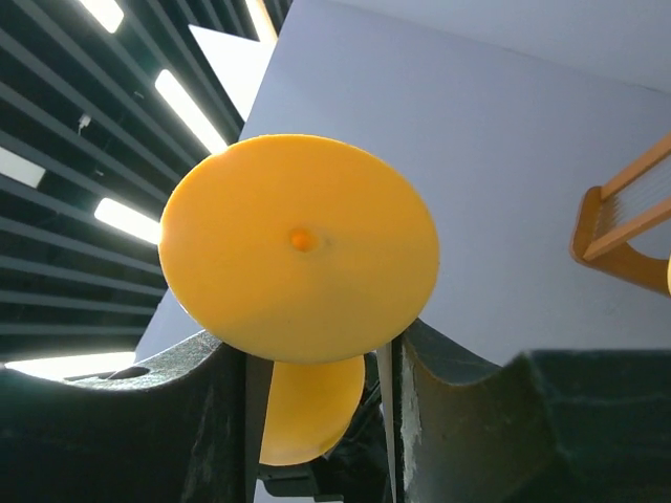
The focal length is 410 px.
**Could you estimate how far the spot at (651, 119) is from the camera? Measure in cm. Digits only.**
70

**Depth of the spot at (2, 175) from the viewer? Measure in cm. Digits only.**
156

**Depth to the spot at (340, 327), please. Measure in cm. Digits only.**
9

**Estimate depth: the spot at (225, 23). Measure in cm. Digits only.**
249

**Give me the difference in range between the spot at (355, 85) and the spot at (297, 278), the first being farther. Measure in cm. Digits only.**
67

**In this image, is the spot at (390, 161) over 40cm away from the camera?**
Yes.

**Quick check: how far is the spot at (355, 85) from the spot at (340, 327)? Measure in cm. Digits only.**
74

